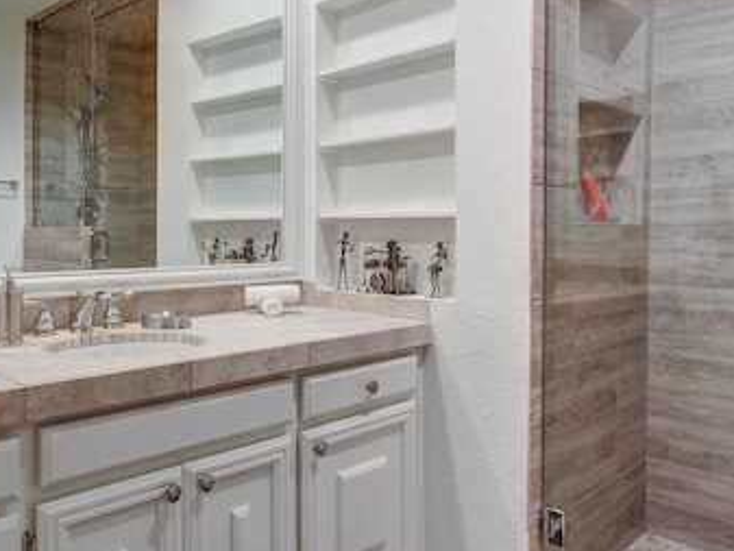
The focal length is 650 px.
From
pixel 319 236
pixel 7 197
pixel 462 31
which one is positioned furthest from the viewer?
pixel 319 236

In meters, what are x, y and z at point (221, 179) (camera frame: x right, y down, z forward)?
(-0.54, -0.35, 2.32)

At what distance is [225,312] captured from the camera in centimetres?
222

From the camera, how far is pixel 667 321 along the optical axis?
2.64 meters

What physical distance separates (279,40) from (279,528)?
168cm

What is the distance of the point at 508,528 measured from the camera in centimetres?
199

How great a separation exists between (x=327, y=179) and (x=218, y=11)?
2.40 feet

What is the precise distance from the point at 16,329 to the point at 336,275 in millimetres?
1229

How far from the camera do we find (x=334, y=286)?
247cm

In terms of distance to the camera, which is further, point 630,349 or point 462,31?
point 630,349

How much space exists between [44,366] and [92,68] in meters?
1.09

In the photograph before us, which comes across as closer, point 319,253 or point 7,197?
point 7,197

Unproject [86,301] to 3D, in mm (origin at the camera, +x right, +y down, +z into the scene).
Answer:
(-807, 77, 1754)

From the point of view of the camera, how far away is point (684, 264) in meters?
2.61

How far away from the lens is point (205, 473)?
1435mm

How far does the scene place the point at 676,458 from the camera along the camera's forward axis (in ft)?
8.72

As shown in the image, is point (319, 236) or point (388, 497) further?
point (319, 236)

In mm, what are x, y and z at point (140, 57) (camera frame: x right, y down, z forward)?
(-763, -734, 2046)

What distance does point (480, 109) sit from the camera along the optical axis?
6.45ft

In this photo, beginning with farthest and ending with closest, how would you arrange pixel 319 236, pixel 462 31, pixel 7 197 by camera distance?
pixel 319 236 → pixel 462 31 → pixel 7 197

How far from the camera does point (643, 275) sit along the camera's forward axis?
103 inches

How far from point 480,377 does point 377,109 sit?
39.0 inches

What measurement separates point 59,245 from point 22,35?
0.62 m
